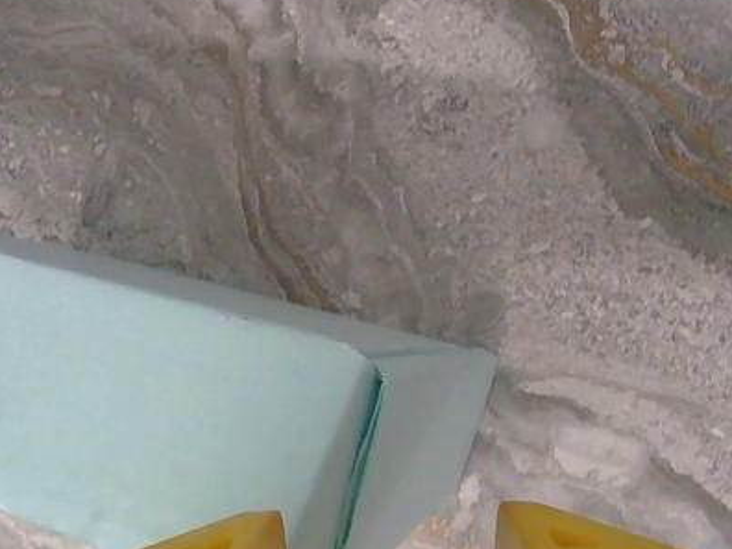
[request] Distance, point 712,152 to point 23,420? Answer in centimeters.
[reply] 17.6 cm
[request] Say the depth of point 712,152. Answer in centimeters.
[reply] 19.2 cm
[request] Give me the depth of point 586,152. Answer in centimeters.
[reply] 20.3 cm
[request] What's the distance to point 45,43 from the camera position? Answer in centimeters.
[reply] 27.1 cm
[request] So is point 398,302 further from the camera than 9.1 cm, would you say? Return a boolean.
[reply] true
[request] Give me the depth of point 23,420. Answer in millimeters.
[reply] 126 mm
